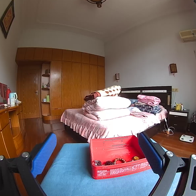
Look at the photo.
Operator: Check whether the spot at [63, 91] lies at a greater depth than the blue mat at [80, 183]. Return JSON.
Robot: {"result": true}
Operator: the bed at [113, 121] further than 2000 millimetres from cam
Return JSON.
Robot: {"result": false}
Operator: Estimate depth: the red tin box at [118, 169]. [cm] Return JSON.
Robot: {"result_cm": 28.0}
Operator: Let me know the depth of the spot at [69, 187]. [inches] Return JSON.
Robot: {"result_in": 9.0}
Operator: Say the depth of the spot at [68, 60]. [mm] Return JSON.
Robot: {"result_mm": 3457}
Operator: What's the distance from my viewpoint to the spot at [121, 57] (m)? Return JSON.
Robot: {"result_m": 3.515}
